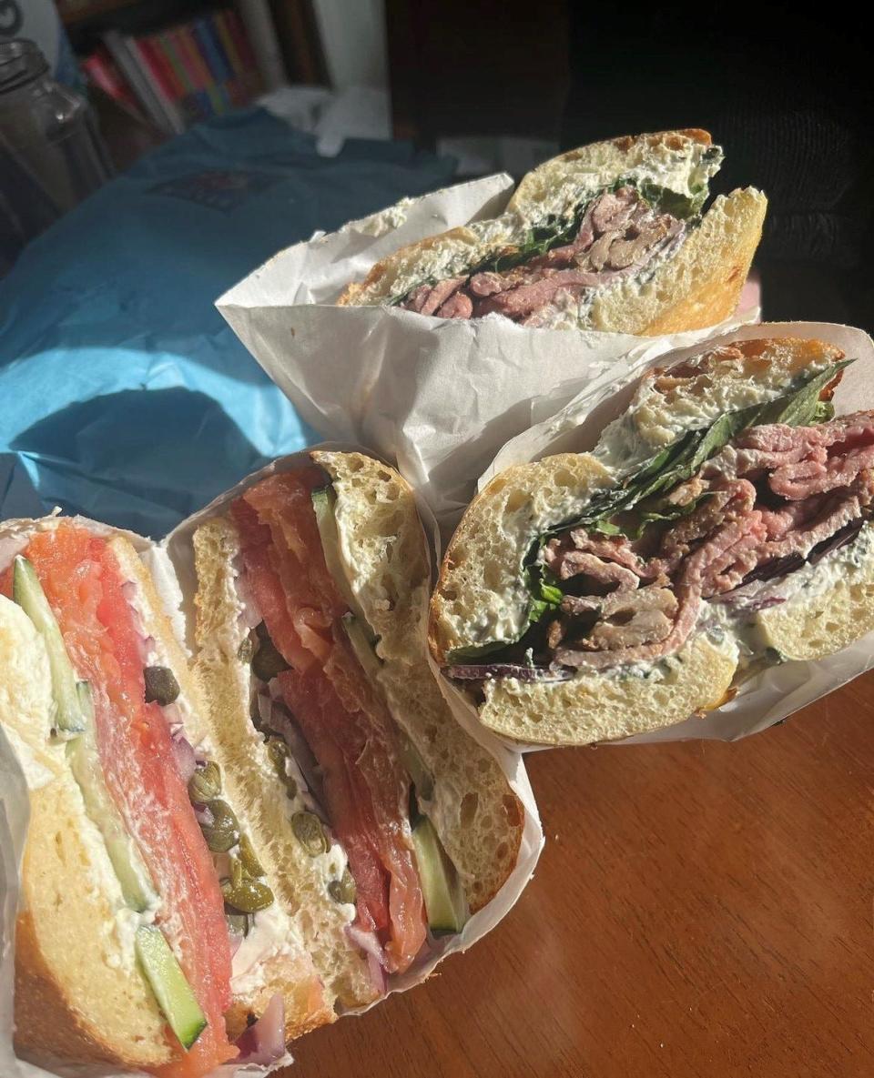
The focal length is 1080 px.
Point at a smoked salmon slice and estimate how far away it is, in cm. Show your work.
Location: (335, 707)
Opposite edges: (266, 478), (408, 966)
Span in the image = sqrt((408 - 266)^2 + (966 - 478)^2) = 508 px
Physical span: about 10.9 cm
Distance = focal length * physical span / span in the image = 1080 * 10.9 / 508 = 23.2 cm
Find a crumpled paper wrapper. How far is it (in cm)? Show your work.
Location: (414, 356)
Opposite edges: (216, 304), (756, 317)
Span in the image = sqrt((756 - 216)^2 + (317 - 304)^2) = 540 px
Physical span: about 12.2 cm
Distance = focal length * physical span / span in the image = 1080 * 12.2 / 540 = 24.4 cm
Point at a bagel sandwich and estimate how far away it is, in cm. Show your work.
Location: (348, 710)
Opposite edges: (274, 472), (421, 963)
Span in the image = sqrt((421 - 274)^2 + (963 - 472)^2) = 513 px
Physical span: about 10.9 cm
Distance = focal length * physical span / span in the image = 1080 * 10.9 / 513 = 22.9 cm
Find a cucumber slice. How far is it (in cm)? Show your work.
Location: (108, 811)
Opposite edges: (77, 683), (140, 912)
Span in the image = sqrt((140 - 77)^2 + (912 - 683)^2) = 238 px
Physical span: about 4.4 cm
Distance = focal length * physical span / span in the image = 1080 * 4.4 / 238 = 20.0 cm
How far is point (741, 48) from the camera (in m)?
0.325
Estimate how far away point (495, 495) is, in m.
0.217
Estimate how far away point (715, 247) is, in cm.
24.7
